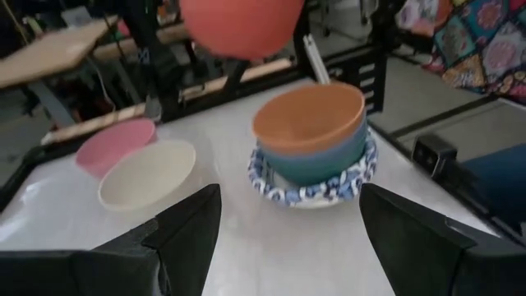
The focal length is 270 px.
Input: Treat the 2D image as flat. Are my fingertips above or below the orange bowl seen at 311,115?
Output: Below
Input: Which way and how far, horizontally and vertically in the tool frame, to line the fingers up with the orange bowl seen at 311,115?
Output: Right: 6.0 centimetres, down: 3.5 centimetres
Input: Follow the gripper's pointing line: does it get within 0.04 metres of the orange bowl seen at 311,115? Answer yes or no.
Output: No
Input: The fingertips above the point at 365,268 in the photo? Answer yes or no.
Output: Yes
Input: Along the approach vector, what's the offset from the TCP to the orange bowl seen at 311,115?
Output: 31.7 centimetres
